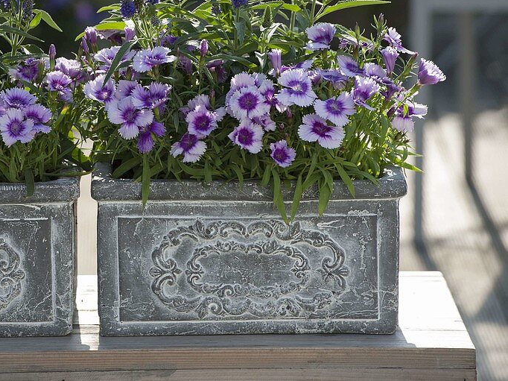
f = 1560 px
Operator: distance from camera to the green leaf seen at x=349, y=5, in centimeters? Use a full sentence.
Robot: The distance between the lens and the green leaf seen at x=349, y=5 is 150.3 centimeters.
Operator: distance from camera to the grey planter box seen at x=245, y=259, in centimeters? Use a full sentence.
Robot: The distance between the lens and the grey planter box seen at x=245, y=259 is 148.4 centimeters.
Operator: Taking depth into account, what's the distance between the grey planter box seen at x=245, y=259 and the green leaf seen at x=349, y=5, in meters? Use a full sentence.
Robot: In the real scene, the grey planter box seen at x=245, y=259 and the green leaf seen at x=349, y=5 are separated by 0.264 meters, point to point.
